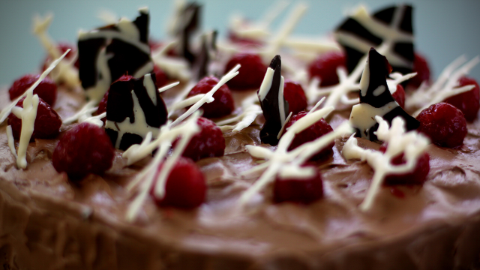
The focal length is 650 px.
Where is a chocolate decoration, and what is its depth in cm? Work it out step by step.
Position in the image: (378, 98)
Edge pixels: (373, 48), (376, 139)
Size in pixels = sqrt((376 - 373)**2 + (139 - 48)**2) = 91 px
Real size ~ 3.4 cm
Distance from the camera = focal length * real size / size in pixels = 650 * 3.4 / 91 = 24.3 cm
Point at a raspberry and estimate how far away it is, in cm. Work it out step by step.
Position in the image: (83, 151)
Edge pixels: (52, 163), (110, 142)
Size in pixels = sqrt((110 - 52)**2 + (163 - 142)**2) = 62 px
Real size ~ 2.0 cm
Distance from the camera = focal length * real size / size in pixels = 650 * 2.0 / 62 = 21.0 cm
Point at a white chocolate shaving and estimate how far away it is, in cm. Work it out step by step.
Position in the image: (289, 156)
Edge pixels: (239, 199), (347, 123)
Size in pixels = sqrt((347 - 239)**2 + (199 - 123)**2) = 132 px
Real size ~ 4.2 cm
Distance from the camera = focal length * real size / size in pixels = 650 * 4.2 / 132 = 20.7 cm
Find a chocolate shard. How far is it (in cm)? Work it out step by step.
Position in the image: (114, 54)
Edge pixels: (82, 82), (148, 20)
Size in pixels = sqrt((148 - 82)**2 + (82 - 20)**2) = 91 px
Real size ~ 3.8 cm
Distance from the camera = focal length * real size / size in pixels = 650 * 3.8 / 91 = 27.1 cm
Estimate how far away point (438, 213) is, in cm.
20.7
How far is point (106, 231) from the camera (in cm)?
20.1
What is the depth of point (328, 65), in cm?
31.7
